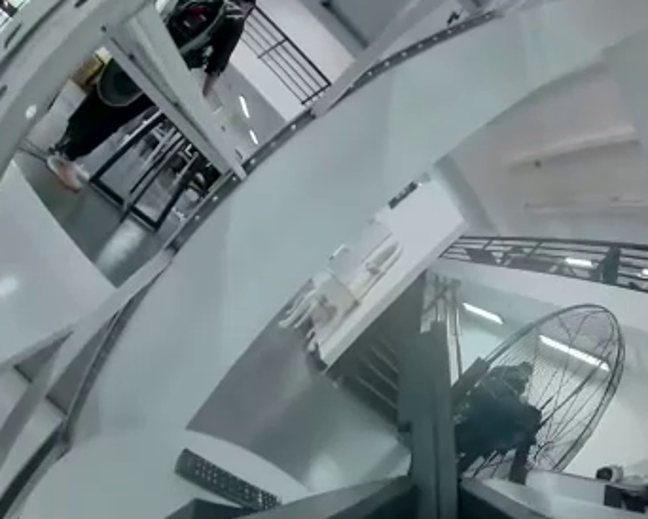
Input: Need the closer of the handset seen at 226,480 and pixel 260,95 to the camera. Reply in plain English.
Output: The handset seen at 226,480 is nearer.
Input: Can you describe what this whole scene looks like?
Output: This is a tilted, distorted view of a bright indoor space with white surfaces, metal railings and strip lights. A dark remote with many buttons lies on a white surface near the bottom, and a fan with a wire cage stands at the right. Part of a person in dark clothing is visible at the upper left.
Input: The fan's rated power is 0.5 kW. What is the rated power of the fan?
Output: 0.5 kW
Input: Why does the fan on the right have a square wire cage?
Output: The fan's wire cage is actually rounded, not square.
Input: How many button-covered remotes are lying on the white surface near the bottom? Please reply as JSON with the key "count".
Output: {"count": 1}
Input: Based on this photo, what's the distance between pixel 641,296 and the handset seen at 226,480? Reply in plain English.
Output: That's roughly 3.51 m.
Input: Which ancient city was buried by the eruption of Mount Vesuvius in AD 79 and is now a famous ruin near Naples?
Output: Pompeii was the Roman city buried by that eruption.
